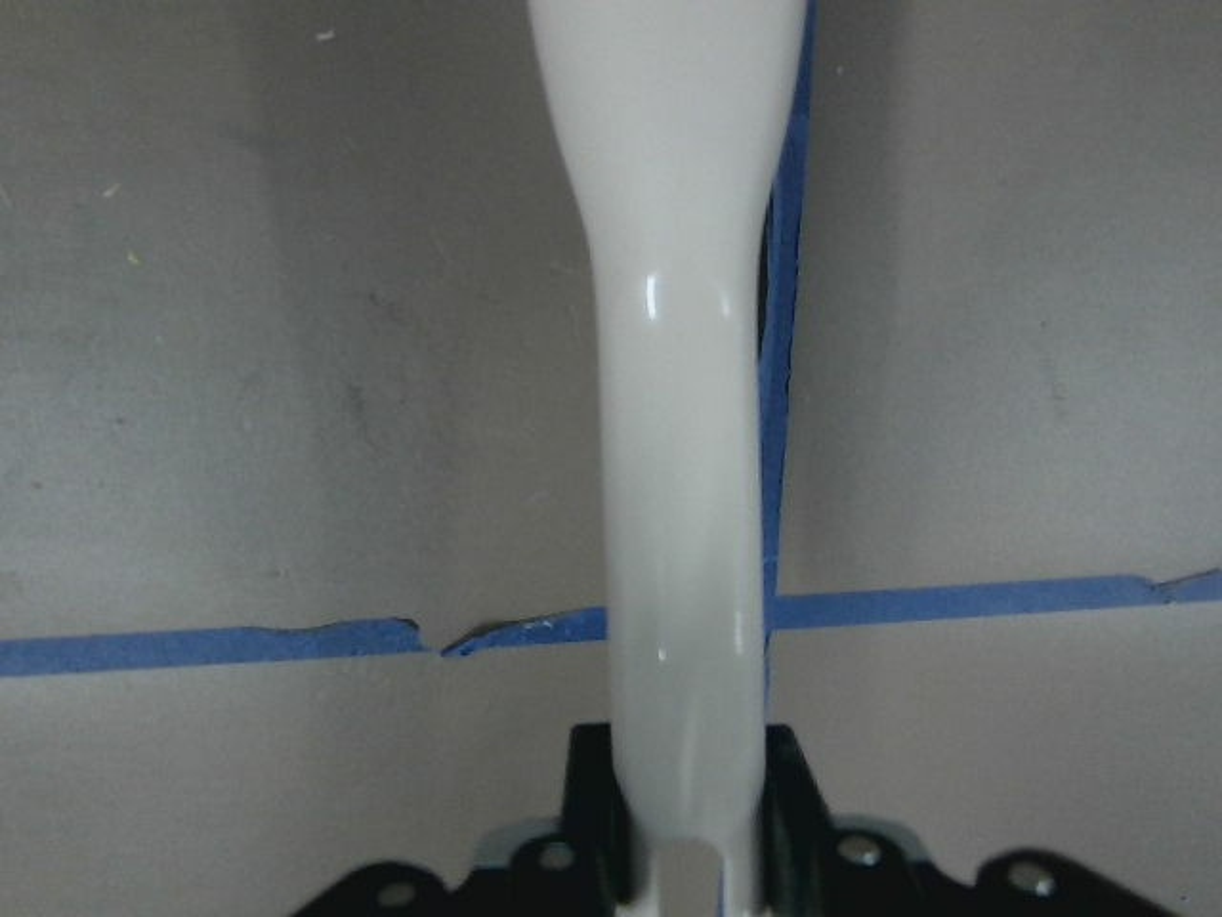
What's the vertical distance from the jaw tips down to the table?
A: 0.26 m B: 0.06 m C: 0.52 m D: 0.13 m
B
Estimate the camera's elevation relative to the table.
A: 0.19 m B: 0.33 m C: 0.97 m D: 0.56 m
A
